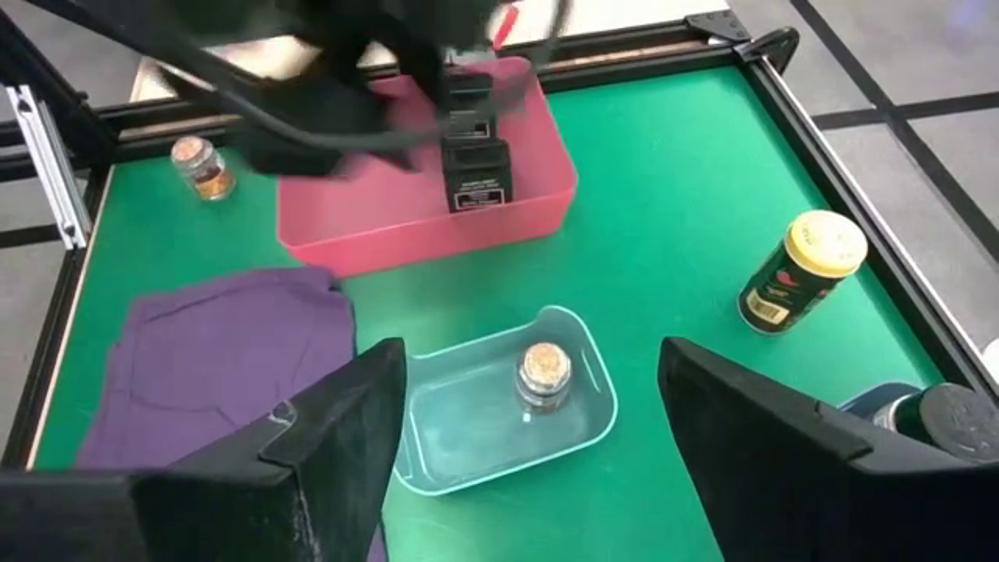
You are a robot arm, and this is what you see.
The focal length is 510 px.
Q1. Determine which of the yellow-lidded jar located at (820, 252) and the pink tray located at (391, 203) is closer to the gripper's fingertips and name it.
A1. yellow-lidded jar

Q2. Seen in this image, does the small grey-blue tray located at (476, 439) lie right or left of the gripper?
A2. left

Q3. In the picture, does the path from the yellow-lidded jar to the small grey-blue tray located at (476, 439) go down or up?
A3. down

